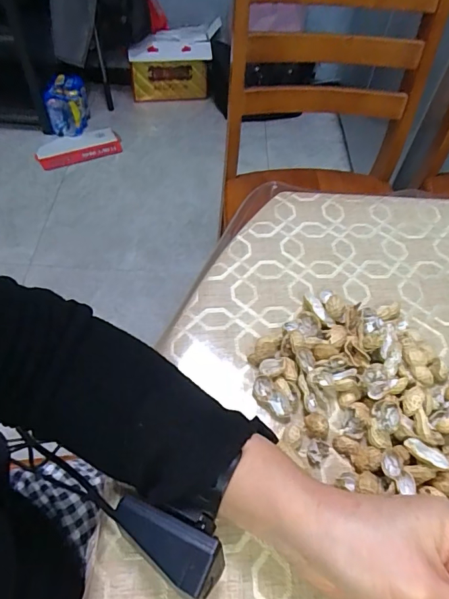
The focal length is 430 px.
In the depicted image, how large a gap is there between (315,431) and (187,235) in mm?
1173

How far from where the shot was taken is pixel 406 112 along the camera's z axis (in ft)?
3.103

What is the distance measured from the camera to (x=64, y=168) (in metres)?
1.566

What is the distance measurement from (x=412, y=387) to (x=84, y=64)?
1.884m

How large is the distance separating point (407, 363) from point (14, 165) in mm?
1762

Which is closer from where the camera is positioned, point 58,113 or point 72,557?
point 72,557

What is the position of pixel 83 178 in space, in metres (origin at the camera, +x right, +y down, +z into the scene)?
(-0.513, -0.439, 1.549)

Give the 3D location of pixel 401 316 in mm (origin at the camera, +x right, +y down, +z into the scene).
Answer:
(167, 16, 402)

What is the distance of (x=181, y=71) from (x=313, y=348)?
178.3 centimetres

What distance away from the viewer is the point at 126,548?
0.280 meters

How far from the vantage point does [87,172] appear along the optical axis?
158.0 centimetres

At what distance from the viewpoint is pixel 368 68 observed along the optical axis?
0.904 metres

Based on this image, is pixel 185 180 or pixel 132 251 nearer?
pixel 132 251

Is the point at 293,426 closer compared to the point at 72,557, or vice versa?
the point at 293,426

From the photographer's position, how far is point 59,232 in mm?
1385

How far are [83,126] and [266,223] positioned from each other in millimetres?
1459

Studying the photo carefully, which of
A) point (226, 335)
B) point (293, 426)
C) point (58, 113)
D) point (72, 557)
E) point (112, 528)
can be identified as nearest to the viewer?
point (112, 528)

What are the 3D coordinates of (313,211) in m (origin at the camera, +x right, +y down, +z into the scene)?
(0.102, -0.101, 0.491)

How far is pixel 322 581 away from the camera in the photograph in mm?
242

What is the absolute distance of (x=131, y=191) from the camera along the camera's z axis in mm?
1578

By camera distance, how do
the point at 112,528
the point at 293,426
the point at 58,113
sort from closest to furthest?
the point at 112,528, the point at 293,426, the point at 58,113

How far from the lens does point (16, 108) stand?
1.621 meters
